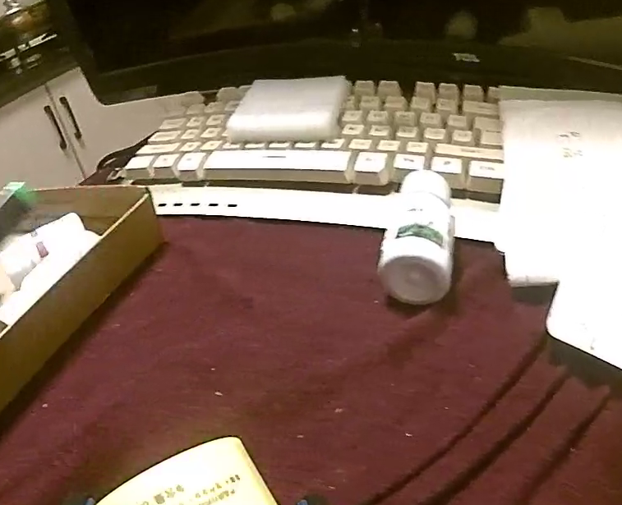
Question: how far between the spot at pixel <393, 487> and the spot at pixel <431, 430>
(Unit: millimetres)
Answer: 29mm

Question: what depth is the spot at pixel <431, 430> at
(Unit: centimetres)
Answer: 18.3cm

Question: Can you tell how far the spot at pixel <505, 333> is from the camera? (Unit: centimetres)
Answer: 22.2cm

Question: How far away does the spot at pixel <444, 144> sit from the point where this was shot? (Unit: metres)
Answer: 0.323m

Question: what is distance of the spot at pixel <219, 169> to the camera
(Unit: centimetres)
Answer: 35.5cm

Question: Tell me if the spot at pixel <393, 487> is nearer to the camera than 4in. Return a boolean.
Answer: False

